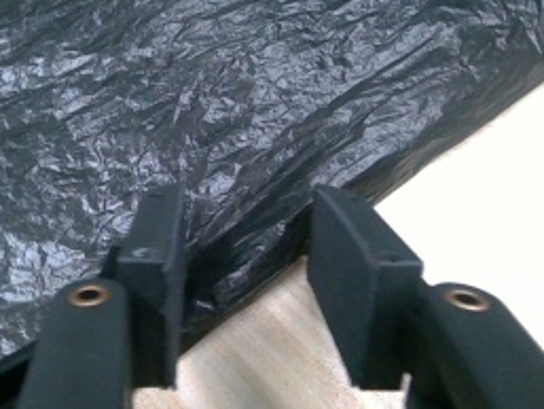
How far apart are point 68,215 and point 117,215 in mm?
11

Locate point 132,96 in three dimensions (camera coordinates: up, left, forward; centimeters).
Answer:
(2.9, 3.8, 12.0)

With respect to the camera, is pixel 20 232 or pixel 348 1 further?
pixel 348 1

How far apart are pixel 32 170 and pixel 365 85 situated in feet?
0.289

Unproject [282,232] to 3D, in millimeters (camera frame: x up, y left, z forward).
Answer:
(-6, -2, 101)

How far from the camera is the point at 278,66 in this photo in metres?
0.130

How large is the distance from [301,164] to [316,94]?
0.024 metres

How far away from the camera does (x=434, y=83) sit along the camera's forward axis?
0.423 feet

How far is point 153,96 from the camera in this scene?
0.120 metres

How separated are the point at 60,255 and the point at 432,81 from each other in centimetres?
10.5

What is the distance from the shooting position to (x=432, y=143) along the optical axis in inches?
4.68

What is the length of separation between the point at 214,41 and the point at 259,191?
2.28 inches

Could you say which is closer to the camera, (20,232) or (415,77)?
(20,232)

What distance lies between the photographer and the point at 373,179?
0.363 feet

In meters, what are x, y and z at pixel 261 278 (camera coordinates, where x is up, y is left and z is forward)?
(-0.015, 0.003, 0.096)

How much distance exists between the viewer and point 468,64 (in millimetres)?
134

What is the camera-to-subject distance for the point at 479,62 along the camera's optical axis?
0.135 metres

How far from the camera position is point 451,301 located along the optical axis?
0.069m

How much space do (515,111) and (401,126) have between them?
0.118 feet

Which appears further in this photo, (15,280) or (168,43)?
(168,43)

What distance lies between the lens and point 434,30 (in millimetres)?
142
